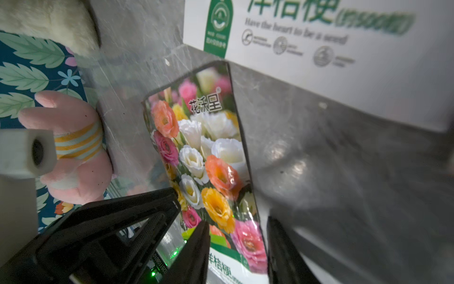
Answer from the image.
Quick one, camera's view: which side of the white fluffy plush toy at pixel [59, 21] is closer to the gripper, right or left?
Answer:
right
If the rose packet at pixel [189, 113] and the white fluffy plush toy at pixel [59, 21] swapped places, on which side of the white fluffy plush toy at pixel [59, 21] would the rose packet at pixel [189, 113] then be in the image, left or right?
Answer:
left
